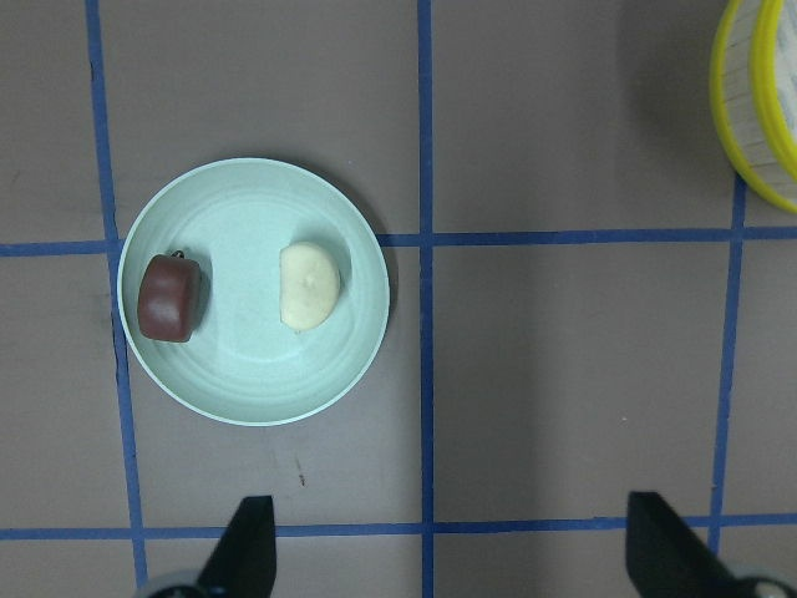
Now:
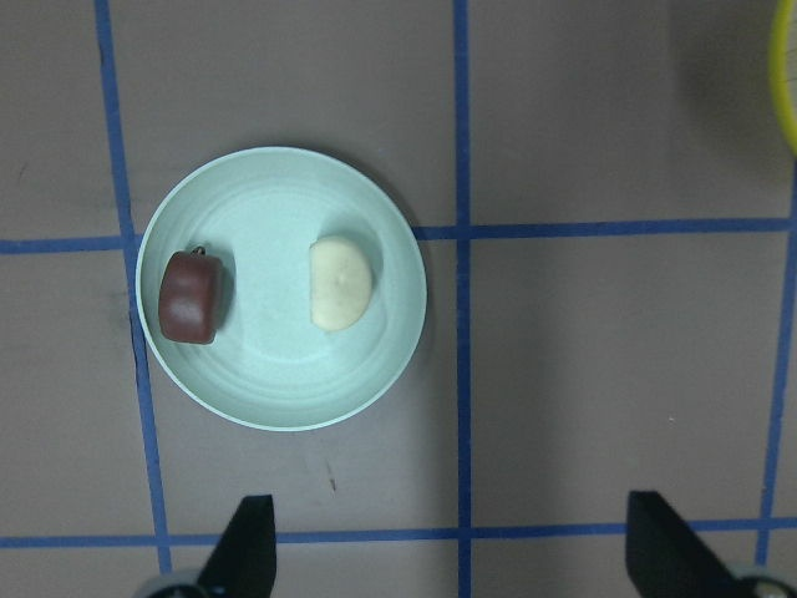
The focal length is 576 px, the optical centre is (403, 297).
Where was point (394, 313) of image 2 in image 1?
[361, 315]
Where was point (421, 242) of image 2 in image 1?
[386, 248]
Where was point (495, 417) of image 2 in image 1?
[457, 416]
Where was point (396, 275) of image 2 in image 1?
[363, 279]
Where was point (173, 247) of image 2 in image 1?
[154, 251]
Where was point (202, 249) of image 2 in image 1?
[181, 253]
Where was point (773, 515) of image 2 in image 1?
[723, 512]
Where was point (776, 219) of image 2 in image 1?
[719, 230]
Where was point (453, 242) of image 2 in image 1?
[417, 248]
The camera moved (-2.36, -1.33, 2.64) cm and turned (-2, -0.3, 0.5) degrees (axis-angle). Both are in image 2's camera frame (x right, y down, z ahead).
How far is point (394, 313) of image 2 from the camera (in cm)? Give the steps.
Match in image 1: (361, 315)
Lens distortion: small
Without the rotation = (361, 315) rotated by (2, 0.3, -0.5) degrees = (364, 295)
Shift in x = 364 - 394 = -30 px
Pixels from centre = 364 - 403 = -39 px
Depth = (focal length * move right - pixels from centre * move ahead) / shift = (576 * (-2.36) - (-39) * 2.64) / (-30) = (-1359.36 - (-102.96)) / (-30) = -1256.4 / (-30) = 41.9 cm
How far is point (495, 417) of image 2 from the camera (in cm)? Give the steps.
Match in image 1: (457, 416)
Lens distortion: small
Without the rotation = (457, 416) rotated by (2, 0.3, -0.5) degrees = (461, 395)
Shift in x = 461 - 495 = -34 px
Pixels from centre = 461 - 403 = 58 px
Depth = (focal length * move right - pixels from centre * move ahead) / shift = (576 * (-2.36) - 58 * 2.64) / (-34) = (-1359.36 - 153.12) / (-34) = -1512.48 / (-34) = 44.5 cm
